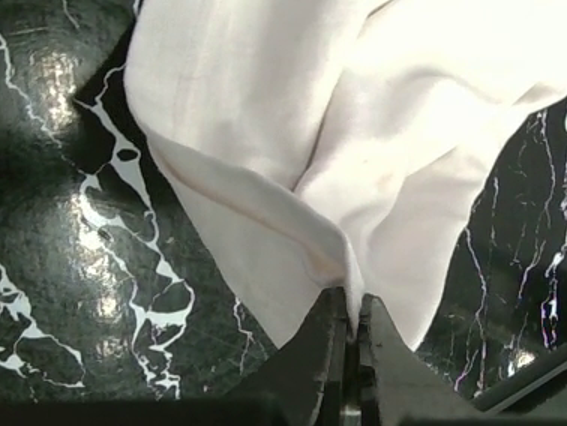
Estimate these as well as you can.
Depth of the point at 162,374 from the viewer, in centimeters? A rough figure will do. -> 25
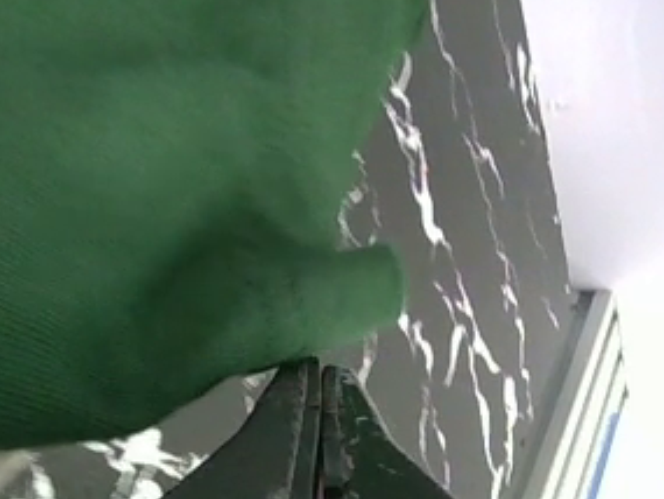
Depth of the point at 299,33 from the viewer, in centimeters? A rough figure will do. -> 20
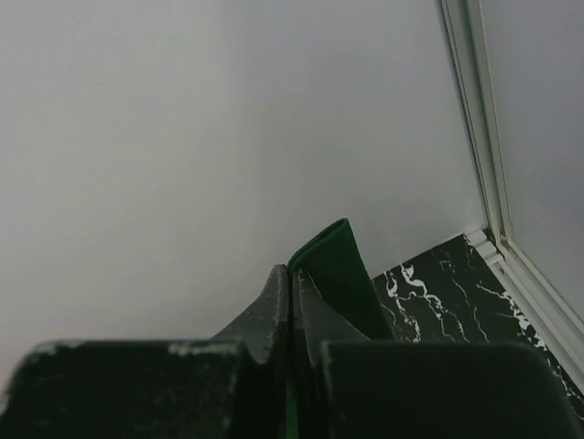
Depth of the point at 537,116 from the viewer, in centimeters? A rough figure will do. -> 37
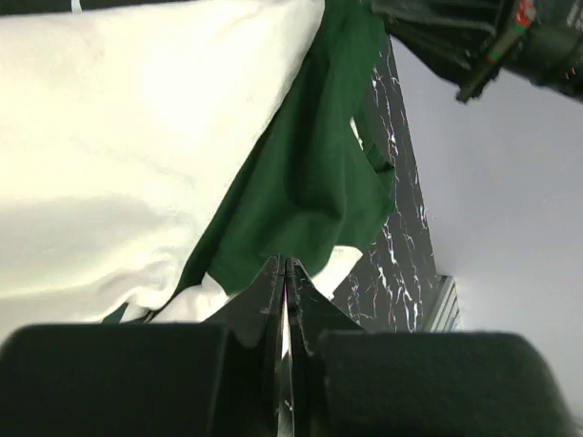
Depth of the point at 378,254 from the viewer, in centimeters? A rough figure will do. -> 41
